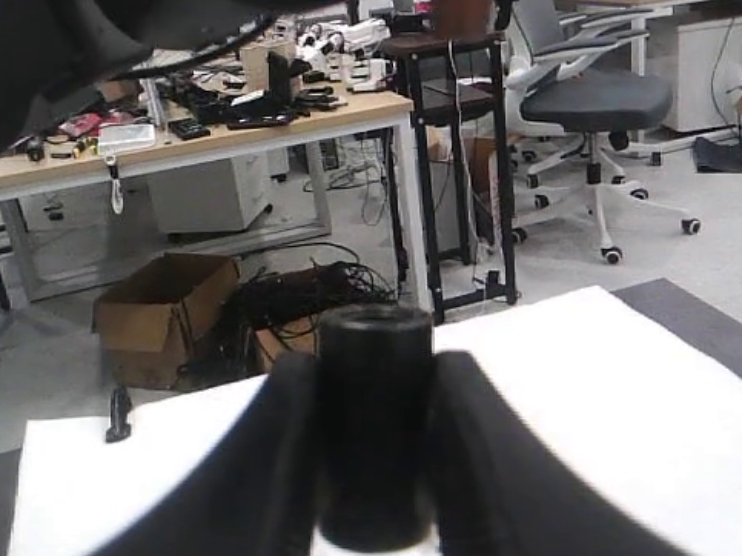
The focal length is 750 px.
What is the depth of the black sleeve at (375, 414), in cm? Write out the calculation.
Real span ≈ 3.4 cm
Opposite edges: (375, 304), (375, 552)
Apparent span = 552 - 304 = 248 px
Depth = focal length · real span / apparent span = 750 · 3.4 / 248 = 10.3 cm
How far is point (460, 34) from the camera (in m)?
0.113
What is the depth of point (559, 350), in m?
0.725
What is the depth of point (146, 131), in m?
1.796
